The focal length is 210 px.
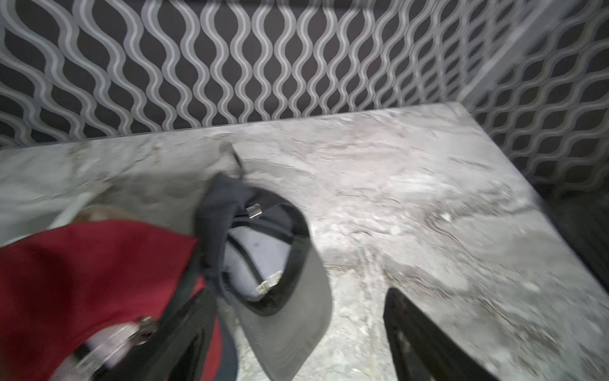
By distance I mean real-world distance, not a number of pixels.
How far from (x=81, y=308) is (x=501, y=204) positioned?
71.8 centimetres

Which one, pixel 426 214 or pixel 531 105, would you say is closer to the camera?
pixel 426 214

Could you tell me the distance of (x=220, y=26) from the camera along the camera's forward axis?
1.127 ft

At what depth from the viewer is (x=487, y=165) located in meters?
0.55

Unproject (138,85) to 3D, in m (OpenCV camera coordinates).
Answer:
(-0.298, -0.163, 0.393)

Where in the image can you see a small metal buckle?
[255,211]

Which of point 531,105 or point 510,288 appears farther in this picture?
point 531,105

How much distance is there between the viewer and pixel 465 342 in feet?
1.11

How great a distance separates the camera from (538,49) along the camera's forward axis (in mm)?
530

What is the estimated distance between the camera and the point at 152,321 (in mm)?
213

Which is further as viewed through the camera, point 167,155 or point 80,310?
point 167,155

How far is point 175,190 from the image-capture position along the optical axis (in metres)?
0.39

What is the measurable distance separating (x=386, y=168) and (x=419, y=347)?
45.4cm

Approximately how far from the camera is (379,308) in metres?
0.34

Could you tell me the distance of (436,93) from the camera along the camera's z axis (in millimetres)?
626

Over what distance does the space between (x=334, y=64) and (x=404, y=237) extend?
35.9 centimetres

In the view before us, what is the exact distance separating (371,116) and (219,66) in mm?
383

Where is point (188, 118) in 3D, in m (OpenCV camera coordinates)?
(-0.243, -0.125, 0.466)
